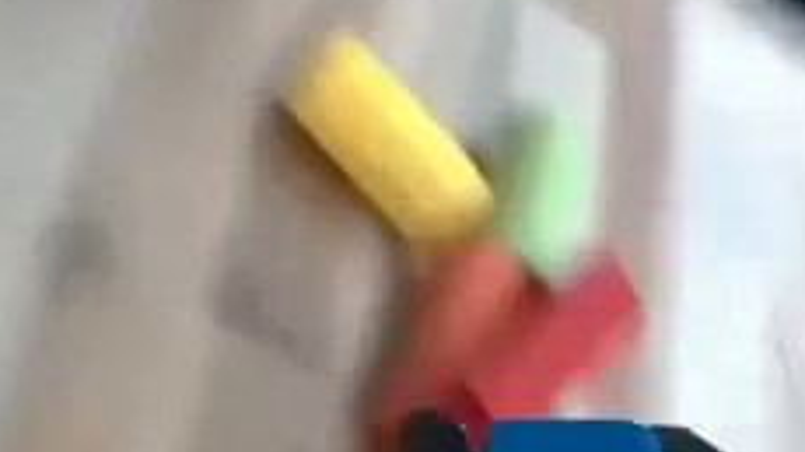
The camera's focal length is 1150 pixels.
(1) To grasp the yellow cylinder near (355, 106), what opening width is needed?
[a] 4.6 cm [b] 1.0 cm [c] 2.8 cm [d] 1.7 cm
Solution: c
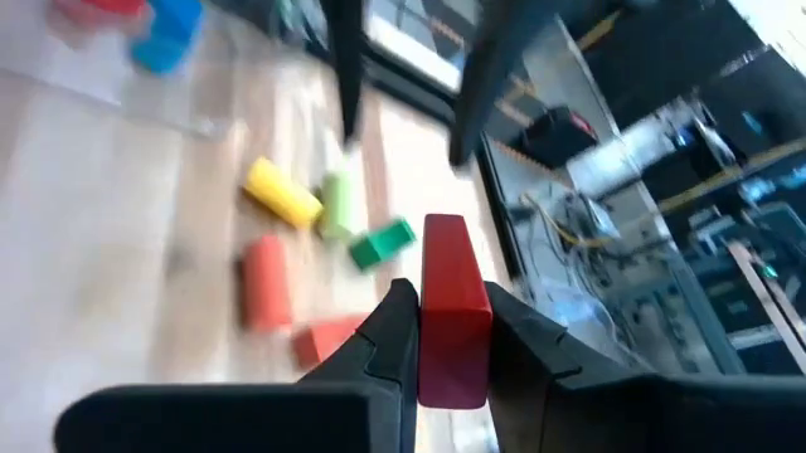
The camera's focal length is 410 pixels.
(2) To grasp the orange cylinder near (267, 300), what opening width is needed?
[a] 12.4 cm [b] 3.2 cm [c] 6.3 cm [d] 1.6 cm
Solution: b
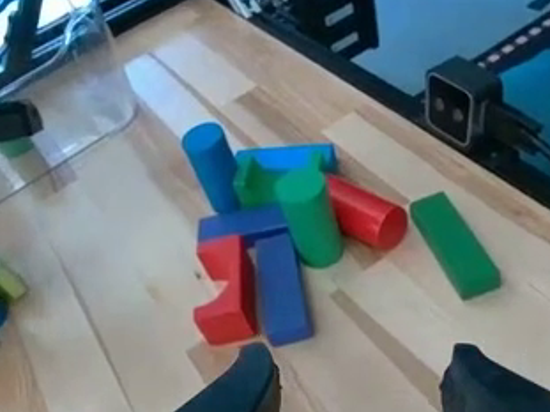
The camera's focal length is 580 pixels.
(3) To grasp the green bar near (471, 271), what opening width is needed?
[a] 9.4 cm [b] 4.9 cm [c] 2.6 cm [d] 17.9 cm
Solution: c
